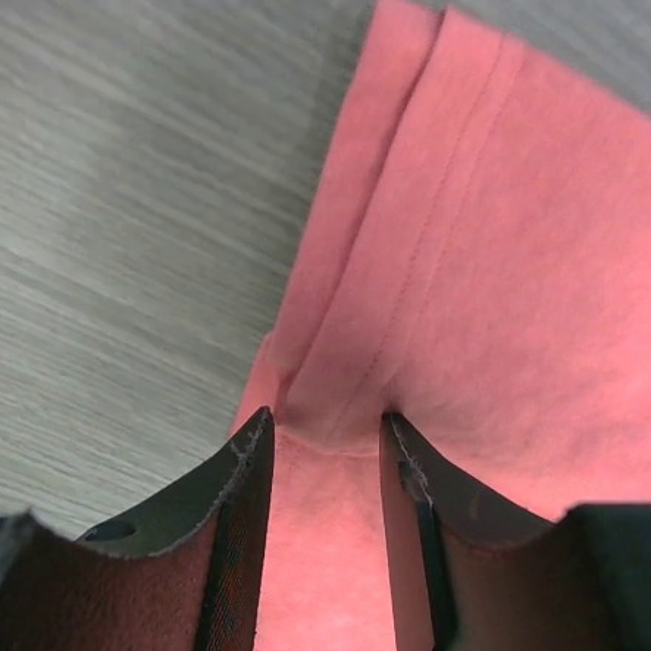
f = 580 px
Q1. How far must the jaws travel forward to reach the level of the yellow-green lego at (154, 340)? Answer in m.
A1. This image doesn't seem to have a yellow-green lego in it.

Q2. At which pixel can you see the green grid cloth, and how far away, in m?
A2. There isn't a green grid cloth in this view.

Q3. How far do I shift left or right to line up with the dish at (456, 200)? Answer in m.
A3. I don't see the dish anywhere in the frame.

